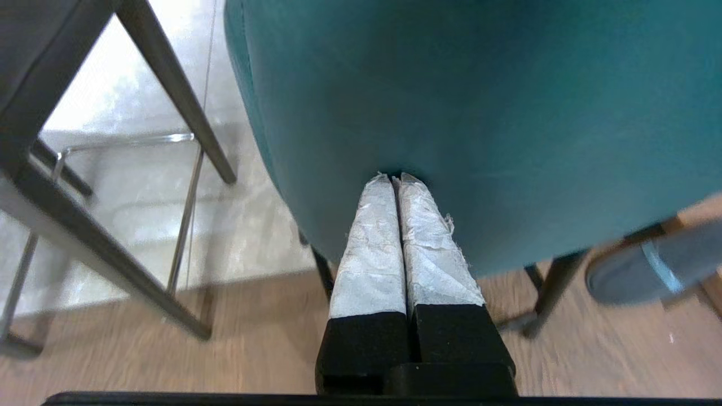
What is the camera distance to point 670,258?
75.5cm

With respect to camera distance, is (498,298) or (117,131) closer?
(498,298)

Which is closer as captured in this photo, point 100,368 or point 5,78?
point 5,78

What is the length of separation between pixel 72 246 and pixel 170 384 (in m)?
0.446

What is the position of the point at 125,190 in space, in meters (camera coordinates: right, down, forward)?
(-0.667, -0.055, 1.020)

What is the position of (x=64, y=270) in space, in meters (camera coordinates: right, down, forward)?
(-0.728, 0.144, 0.885)

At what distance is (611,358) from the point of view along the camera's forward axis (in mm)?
781

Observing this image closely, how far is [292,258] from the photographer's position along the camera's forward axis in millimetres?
911

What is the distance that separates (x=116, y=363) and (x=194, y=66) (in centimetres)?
102.2

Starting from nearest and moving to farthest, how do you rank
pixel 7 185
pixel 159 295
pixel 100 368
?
pixel 7 185
pixel 159 295
pixel 100 368

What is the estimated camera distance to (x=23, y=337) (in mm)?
797

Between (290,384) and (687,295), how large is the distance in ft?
3.013

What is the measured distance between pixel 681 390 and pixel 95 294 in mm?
1281

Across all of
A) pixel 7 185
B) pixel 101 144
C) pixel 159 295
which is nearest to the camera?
pixel 7 185

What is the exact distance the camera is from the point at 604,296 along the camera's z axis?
82.0 cm

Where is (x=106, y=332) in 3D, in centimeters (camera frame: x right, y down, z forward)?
(-56.7, 26.9, 80.4)

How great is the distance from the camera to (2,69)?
0.375 meters

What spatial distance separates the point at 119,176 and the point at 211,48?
0.637 metres

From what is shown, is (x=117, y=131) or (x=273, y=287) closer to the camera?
(x=273, y=287)

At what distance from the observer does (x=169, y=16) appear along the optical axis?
1524mm

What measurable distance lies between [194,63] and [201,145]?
647 millimetres

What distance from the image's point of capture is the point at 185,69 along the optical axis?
1319 mm

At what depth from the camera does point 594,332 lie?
2.664 feet
